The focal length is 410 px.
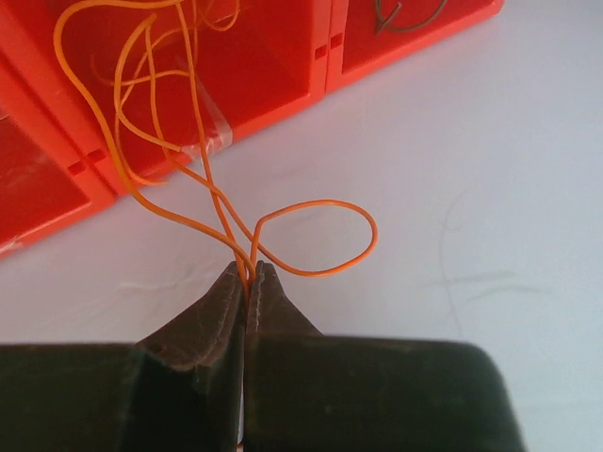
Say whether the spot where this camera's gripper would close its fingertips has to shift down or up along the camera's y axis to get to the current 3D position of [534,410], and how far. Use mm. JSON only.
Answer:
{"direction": "down", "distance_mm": 52}

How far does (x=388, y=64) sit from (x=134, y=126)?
0.14m

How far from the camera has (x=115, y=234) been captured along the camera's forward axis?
192 mm

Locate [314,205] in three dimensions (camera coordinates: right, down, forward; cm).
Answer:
(0.6, -1.0, 19.9)

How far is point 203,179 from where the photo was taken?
20.3 cm

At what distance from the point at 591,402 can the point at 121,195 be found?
0.711ft

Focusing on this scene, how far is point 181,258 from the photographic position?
0.19 metres

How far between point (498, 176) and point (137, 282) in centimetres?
18.0

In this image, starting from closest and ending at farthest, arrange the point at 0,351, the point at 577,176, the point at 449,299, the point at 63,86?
the point at 0,351, the point at 63,86, the point at 449,299, the point at 577,176

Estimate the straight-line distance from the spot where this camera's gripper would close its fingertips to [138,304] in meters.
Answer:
0.06

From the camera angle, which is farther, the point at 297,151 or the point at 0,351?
the point at 297,151

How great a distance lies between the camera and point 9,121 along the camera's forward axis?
201 millimetres

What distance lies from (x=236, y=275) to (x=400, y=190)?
10.8 centimetres

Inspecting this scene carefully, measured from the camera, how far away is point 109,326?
174 mm

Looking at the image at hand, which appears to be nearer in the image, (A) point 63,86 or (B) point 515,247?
(A) point 63,86

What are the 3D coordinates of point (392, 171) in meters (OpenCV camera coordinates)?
(0.045, -0.027, 0.206)

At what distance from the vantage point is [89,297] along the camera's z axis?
18.0cm

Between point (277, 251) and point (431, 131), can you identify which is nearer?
point (277, 251)

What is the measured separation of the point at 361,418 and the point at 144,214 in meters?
0.19

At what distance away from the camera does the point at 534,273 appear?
18.4 centimetres

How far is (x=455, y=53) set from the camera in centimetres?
23.9

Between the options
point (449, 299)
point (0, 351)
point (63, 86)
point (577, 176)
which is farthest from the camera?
point (577, 176)

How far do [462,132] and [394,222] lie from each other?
2.53 inches

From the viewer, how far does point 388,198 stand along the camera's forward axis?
20.0 cm

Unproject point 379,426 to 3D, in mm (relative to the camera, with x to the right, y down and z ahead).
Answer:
(6, 15, 30)

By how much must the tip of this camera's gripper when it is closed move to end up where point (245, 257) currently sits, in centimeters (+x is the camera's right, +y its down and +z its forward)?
(-0.2, -0.4, 1.6)

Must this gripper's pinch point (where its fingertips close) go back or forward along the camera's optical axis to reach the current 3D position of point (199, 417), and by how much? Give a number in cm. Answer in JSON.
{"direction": "back", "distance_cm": 9.3}
